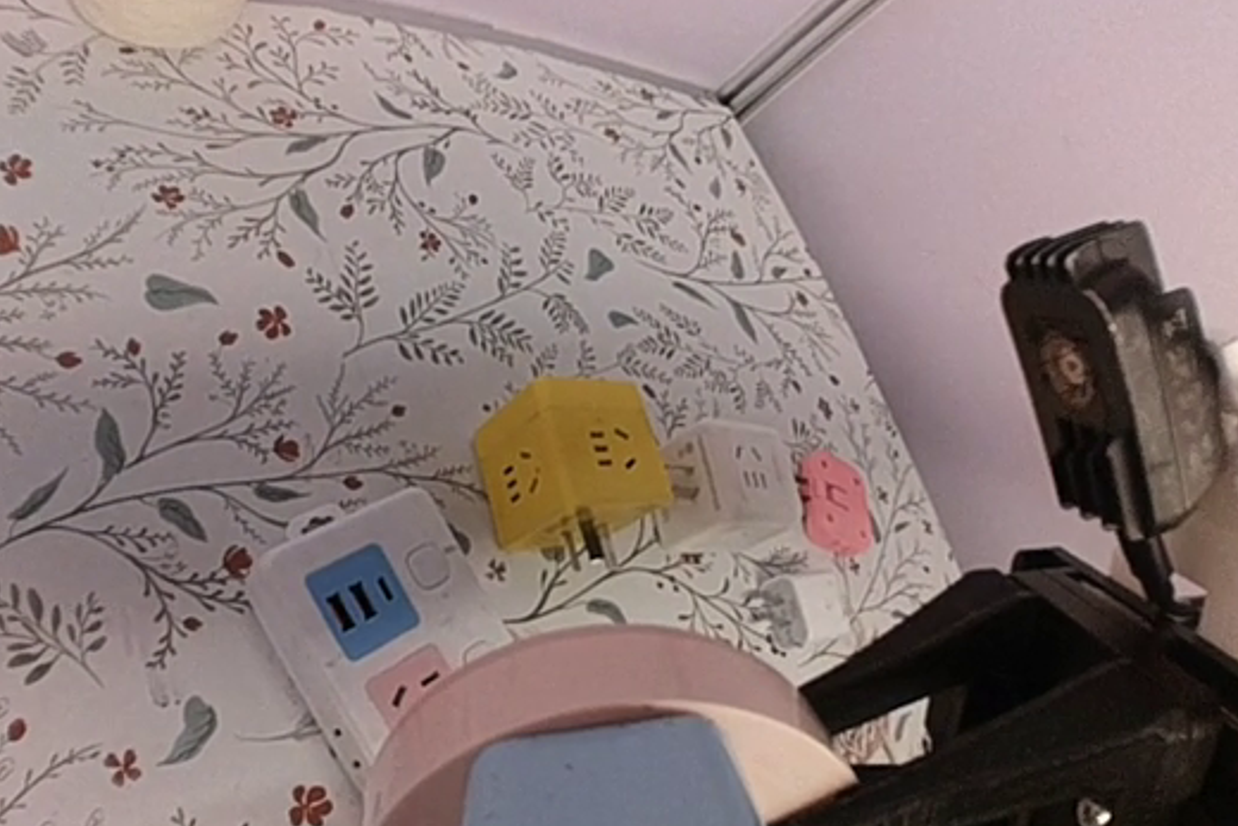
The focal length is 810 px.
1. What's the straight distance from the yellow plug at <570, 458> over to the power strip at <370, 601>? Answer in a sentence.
The distance separating the yellow plug at <570, 458> and the power strip at <370, 601> is roughly 9.9 cm.
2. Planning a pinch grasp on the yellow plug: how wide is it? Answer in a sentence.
Width-wise, the yellow plug comes in at 7.8 cm.
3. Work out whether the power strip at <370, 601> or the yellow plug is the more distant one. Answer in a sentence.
Measured from the camera, the farther of the power strip at <370, 601> and the yellow plug is the yellow plug.
